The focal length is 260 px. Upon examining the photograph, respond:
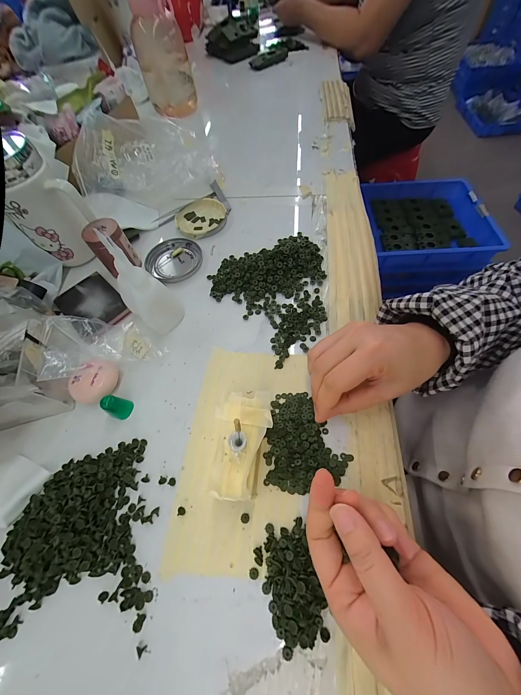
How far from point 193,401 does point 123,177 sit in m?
0.369

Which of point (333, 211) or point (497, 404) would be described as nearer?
point (497, 404)

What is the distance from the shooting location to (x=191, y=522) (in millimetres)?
221

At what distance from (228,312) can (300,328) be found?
9.3 cm

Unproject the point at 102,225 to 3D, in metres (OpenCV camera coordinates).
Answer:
(-0.196, -0.151, 0.322)

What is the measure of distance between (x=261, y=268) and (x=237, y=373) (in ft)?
0.458

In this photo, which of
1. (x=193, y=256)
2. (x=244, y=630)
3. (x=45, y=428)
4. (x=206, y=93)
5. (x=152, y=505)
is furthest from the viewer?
(x=206, y=93)

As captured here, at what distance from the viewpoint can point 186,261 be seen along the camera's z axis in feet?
1.219

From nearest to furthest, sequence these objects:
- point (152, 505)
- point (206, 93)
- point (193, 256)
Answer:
1. point (152, 505)
2. point (193, 256)
3. point (206, 93)

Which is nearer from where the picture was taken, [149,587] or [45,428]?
[149,587]

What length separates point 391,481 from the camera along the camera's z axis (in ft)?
0.732

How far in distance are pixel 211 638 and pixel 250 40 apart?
1.223 meters

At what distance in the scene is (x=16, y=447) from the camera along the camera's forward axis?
264 millimetres

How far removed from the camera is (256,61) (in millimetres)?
719

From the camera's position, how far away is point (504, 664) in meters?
0.128

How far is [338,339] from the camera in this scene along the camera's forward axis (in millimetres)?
229

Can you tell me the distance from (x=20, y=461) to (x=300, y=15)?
1.287 metres

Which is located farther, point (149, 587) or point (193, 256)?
point (193, 256)

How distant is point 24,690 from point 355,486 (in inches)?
11.01

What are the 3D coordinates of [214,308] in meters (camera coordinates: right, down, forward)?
(-0.058, -0.050, 0.328)

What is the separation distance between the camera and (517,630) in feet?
0.479

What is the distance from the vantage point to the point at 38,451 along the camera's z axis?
260mm

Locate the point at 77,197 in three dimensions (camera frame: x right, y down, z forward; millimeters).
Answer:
(-224, -183, 318)
